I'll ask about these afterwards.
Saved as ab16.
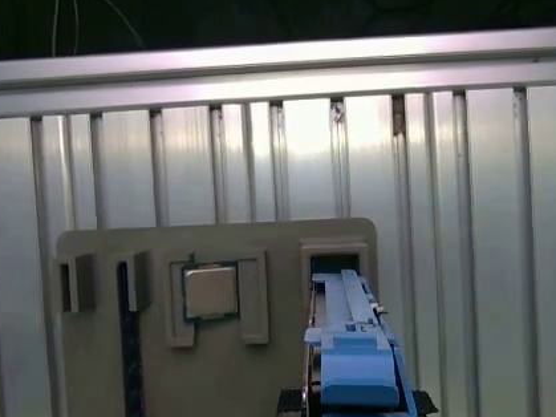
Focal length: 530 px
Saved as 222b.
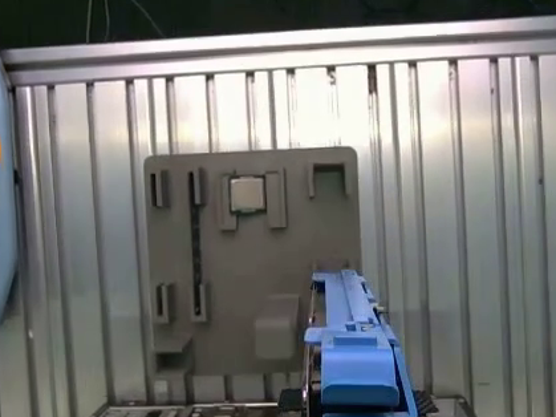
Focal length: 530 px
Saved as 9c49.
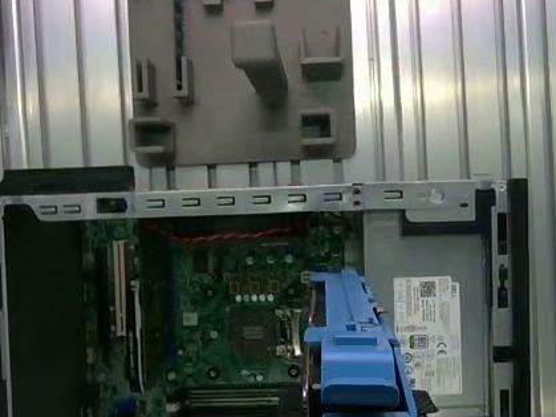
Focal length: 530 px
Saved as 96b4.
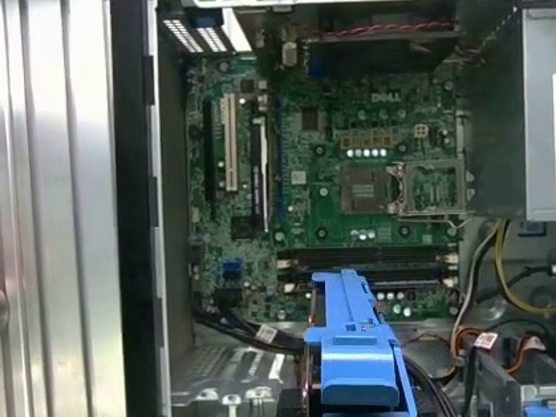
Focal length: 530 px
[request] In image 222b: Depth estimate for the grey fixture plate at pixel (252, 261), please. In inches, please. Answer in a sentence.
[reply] The camera's distance to the grey fixture plate at pixel (252, 261) comes out to 20.4 inches.
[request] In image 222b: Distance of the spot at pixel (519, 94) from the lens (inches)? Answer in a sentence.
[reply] The camera sees the spot at pixel (519, 94) at a depth of 19.8 inches.
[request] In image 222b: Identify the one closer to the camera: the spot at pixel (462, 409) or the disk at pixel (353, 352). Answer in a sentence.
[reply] Depth-wise, of the spot at pixel (462, 409) and the disk at pixel (353, 352), the nearer is the disk at pixel (353, 352).
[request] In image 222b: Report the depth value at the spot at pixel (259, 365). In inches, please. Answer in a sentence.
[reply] The image puts the spot at pixel (259, 365) at a depth of 20.5 inches.
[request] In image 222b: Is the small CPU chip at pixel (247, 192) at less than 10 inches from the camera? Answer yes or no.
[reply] No.
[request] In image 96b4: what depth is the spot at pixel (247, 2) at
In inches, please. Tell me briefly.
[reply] The depth of the spot at pixel (247, 2) is 12.7 inches.
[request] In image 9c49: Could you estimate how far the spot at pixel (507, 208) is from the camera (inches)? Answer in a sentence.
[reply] The image puts the spot at pixel (507, 208) at a depth of 12.6 inches.
